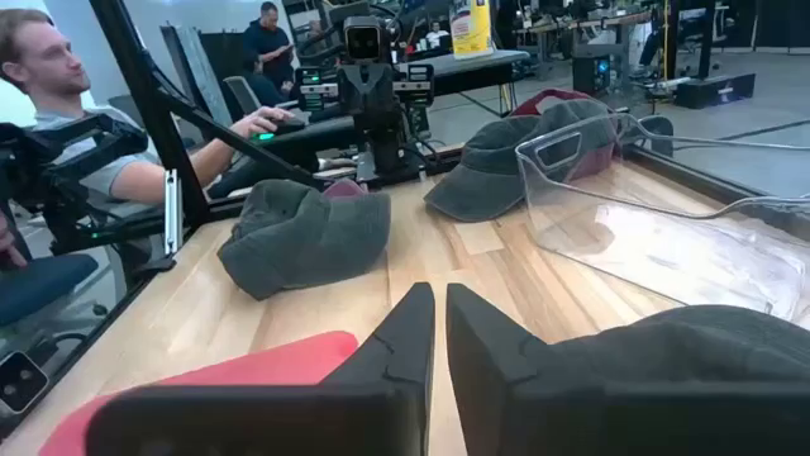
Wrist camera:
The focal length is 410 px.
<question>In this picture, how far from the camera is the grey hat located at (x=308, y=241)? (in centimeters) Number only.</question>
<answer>46.5</answer>
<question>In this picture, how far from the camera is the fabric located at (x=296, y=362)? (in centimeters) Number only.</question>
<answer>26.5</answer>
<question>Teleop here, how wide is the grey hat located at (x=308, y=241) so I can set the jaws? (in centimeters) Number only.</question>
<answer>12.6</answer>
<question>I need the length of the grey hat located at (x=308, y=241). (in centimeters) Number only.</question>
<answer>17.6</answer>
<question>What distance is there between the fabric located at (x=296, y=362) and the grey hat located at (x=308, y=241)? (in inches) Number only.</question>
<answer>8.5</answer>
